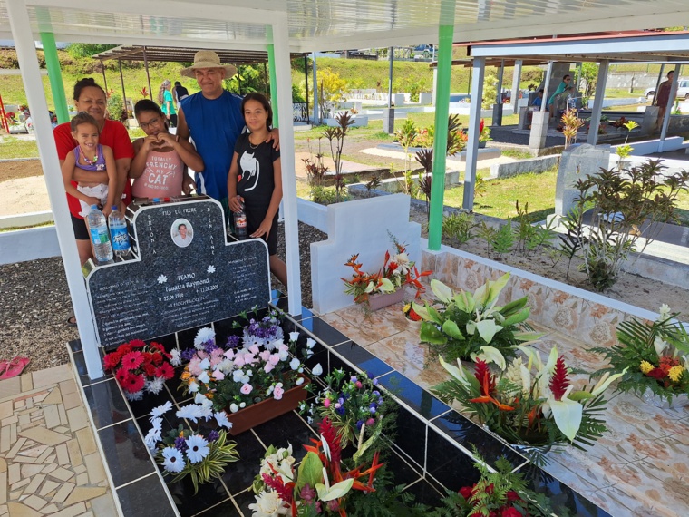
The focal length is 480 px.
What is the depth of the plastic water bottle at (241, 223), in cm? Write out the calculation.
Edges: (242, 203), (244, 239)
True span ≈ 30.0 cm
Span in the image = √((244 − 242)² + (239 − 203)²) = 36 px
Distance from the camera = focal length × true span ÷ span in the image = 480 × 30.0 ÷ 36 = 400.0 cm
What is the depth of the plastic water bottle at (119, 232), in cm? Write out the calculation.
Edges: (114, 206), (123, 259)
True span ≈ 40.6 cm
Span in the image = √((123 − 114)² + (259 − 206)²) = 54 px
Distance from the camera = focal length × true span ÷ span in the image = 480 × 40.6 ÷ 54 = 360.9 cm
